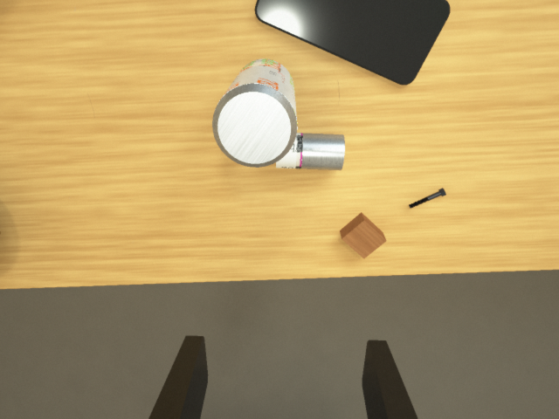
- camera-to-phone at (x=363, y=30) distance: 13 in
- farther one between the can at (x=257, y=115) and the bolt at (x=429, y=197): the bolt
- the battery at (x=315, y=152) depth estimate: 14 in
- estimated depth of point (x=8, y=119): 15 in
